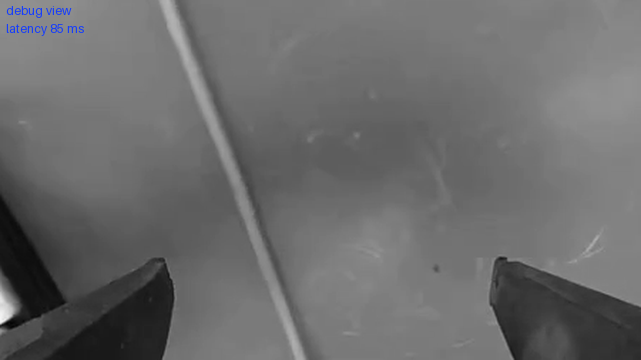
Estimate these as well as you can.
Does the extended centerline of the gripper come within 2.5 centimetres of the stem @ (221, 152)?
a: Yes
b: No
b
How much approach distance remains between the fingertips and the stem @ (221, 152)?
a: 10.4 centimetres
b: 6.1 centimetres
b
